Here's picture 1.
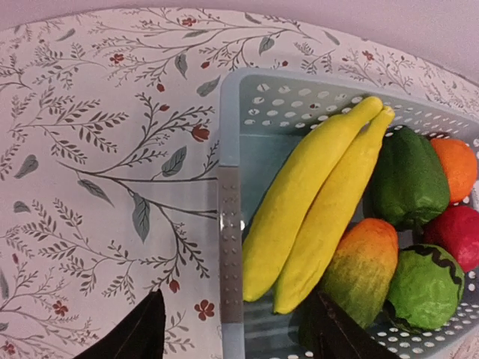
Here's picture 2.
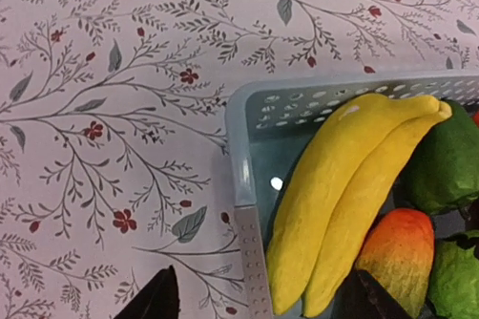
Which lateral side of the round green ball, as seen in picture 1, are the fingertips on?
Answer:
Left.
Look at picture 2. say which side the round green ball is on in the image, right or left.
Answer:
Right.
